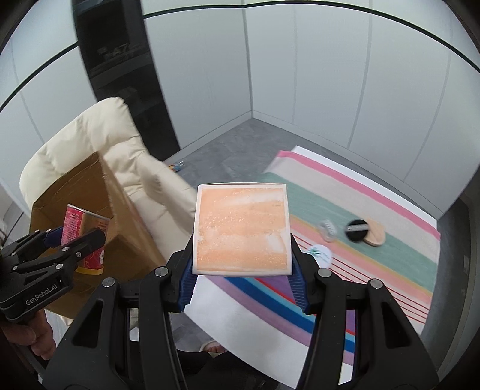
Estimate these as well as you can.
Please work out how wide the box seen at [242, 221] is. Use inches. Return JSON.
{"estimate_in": 1.9}
